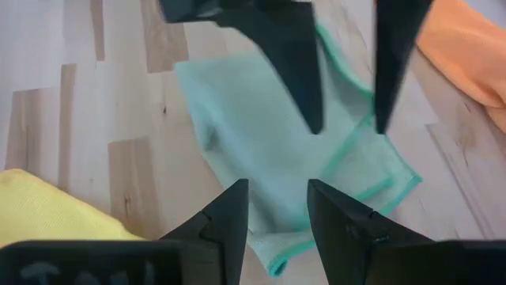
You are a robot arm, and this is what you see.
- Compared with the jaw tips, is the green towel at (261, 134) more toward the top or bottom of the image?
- top
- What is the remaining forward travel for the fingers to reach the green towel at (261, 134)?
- 13.2 centimetres
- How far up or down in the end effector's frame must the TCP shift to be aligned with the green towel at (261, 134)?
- 2.1 centimetres down
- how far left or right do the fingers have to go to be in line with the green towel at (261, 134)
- 0.4 centimetres left
